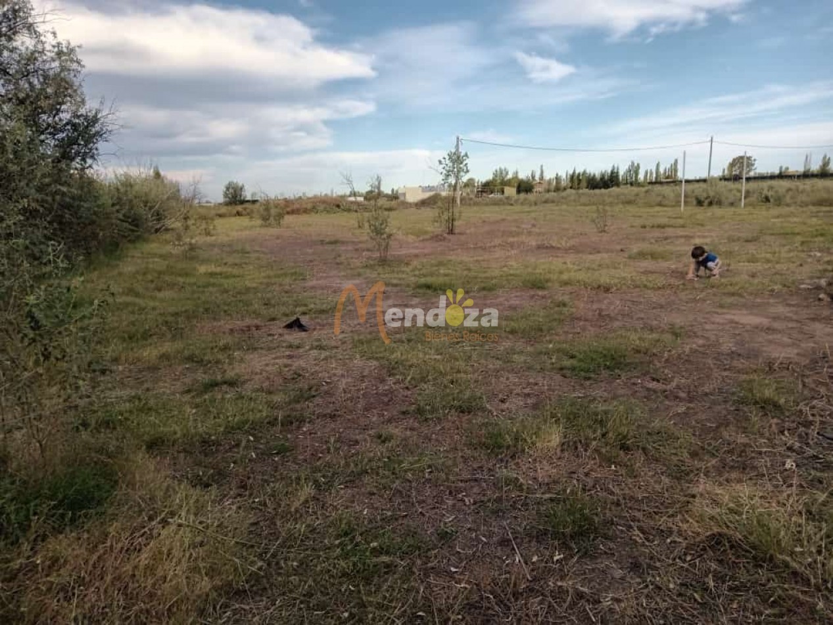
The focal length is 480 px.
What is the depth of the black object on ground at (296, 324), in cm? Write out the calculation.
Edges: (283, 325), (309, 329)
Physical span: about 27.2 cm
Apparent span = sqrt((309 - 283)^2 + (329 - 325)^2) = 26 px
Depth = focal length * physical span / apparent span = 480 * 27.2 / 26 = 502.2 cm
